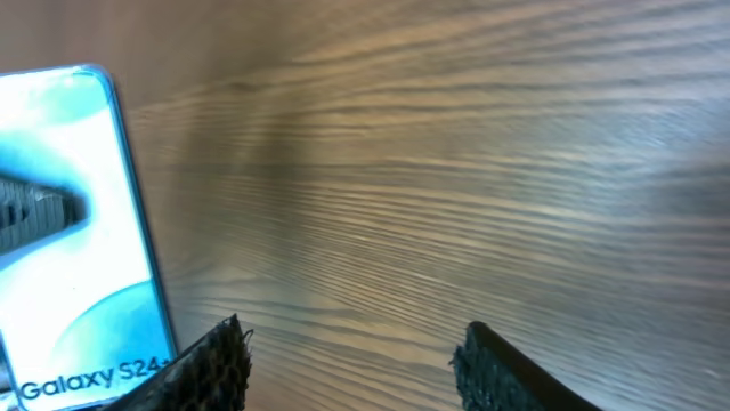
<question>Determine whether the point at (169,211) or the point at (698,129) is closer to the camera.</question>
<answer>The point at (698,129) is closer.</answer>
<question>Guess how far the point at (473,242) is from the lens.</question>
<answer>Approximately 6.9 inches.</answer>
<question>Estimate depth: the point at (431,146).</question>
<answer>Close to 7.3 inches.</answer>
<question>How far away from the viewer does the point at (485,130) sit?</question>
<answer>Close to 6.6 inches.</answer>
